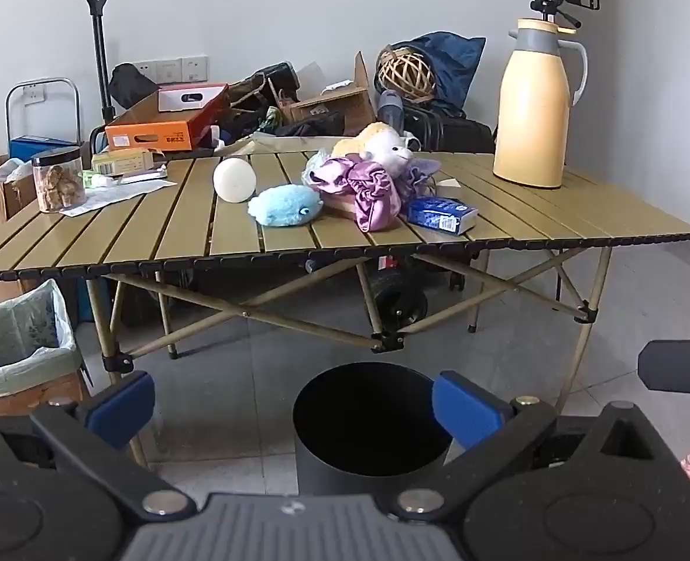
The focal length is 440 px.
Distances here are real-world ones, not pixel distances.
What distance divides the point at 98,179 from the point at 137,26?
85.7 cm

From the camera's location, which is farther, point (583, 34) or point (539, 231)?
point (583, 34)

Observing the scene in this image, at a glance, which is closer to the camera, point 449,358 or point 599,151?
point 449,358

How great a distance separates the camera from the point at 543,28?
639mm

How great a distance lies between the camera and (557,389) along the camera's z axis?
38.85 inches

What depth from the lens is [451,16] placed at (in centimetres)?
138.5

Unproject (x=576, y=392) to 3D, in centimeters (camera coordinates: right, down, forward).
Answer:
(59.3, 28.3, 97.3)

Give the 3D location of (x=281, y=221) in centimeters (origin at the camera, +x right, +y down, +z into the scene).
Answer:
(-7.5, -6.9, 50.9)

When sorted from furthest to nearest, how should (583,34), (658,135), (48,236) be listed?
1. (583,34)
2. (658,135)
3. (48,236)

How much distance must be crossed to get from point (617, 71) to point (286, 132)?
241.7cm

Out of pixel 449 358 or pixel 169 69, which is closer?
pixel 449 358

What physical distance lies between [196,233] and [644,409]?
1.100m

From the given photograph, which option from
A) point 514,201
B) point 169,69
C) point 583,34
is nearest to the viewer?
point 514,201

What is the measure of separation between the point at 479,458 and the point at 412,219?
48.2 cm

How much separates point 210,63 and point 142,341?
3.027 ft

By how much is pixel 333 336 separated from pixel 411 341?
60.9 centimetres

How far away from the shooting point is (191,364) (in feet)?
3.411

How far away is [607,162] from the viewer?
8.017ft

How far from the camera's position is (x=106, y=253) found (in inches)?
17.41

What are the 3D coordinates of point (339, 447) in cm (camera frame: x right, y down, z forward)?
(-0.5, 27.3, 68.1)

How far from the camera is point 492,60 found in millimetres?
1486

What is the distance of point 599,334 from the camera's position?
1.201 metres

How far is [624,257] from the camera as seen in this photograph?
1.748 meters
